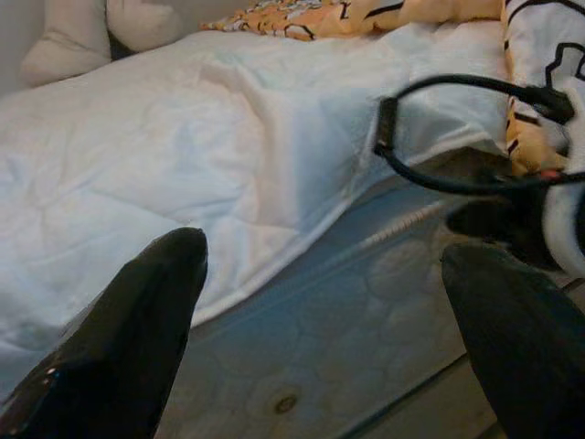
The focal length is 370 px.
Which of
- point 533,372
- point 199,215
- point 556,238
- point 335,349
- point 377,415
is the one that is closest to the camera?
point 533,372

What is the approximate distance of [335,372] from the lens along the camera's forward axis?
1.123ft

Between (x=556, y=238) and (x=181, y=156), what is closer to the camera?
(x=556, y=238)

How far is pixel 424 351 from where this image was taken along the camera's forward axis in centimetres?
39.3

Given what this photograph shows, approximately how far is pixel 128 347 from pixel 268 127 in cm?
24.6

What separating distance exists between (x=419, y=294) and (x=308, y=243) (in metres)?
0.152

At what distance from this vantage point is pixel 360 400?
379mm

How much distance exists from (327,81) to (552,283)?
1.038ft

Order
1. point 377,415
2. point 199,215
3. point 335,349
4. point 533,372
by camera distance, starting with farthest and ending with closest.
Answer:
point 377,415, point 335,349, point 199,215, point 533,372

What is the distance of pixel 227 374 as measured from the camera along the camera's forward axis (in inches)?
11.31

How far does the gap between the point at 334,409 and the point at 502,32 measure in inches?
16.04

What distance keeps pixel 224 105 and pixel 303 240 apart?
0.179m

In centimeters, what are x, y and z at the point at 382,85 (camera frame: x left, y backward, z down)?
(-7.4, -31.9, -11.5)

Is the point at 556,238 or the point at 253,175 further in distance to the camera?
the point at 253,175

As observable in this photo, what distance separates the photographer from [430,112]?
292 millimetres

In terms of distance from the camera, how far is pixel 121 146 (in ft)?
1.103

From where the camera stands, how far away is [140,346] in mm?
66

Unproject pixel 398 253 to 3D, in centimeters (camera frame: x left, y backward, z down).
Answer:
(-8.7, -31.5, 2.9)

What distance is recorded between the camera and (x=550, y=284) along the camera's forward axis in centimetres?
7.1

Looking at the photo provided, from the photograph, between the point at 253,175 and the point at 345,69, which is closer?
the point at 253,175

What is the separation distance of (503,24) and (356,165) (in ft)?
0.732

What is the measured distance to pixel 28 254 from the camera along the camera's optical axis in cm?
24.3

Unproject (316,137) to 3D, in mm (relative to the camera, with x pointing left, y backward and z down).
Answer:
(-15, -272, -59)
